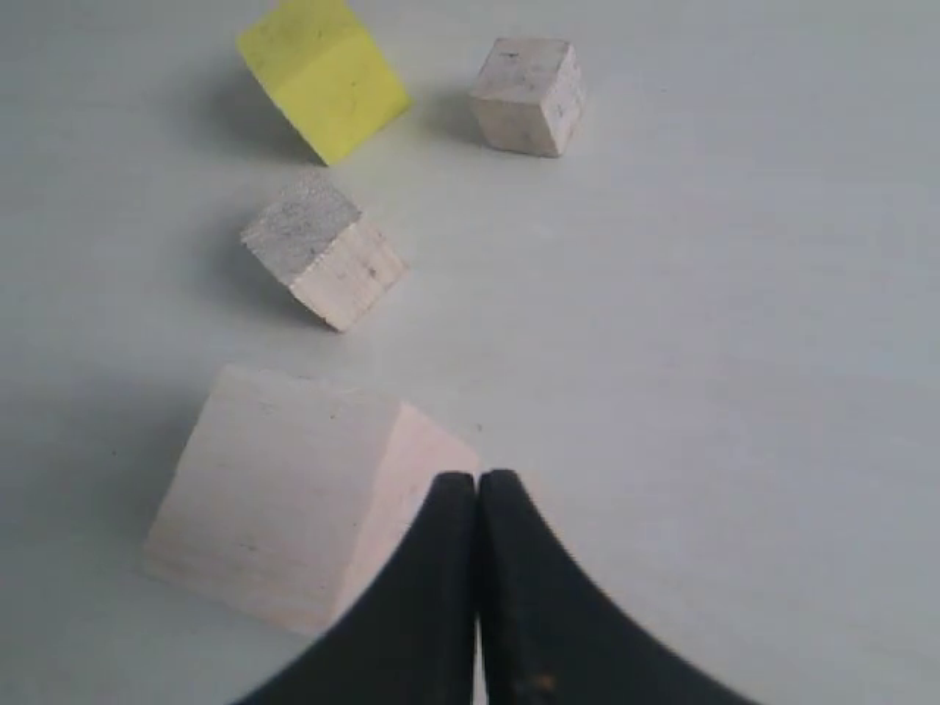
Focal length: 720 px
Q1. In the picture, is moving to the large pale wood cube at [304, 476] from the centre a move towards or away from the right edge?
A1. away from

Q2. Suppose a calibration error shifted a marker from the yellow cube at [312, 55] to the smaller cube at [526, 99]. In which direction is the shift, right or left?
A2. right

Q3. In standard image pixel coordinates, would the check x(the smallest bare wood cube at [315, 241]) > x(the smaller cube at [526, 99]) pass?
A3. no

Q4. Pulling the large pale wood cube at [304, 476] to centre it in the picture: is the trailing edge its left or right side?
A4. left

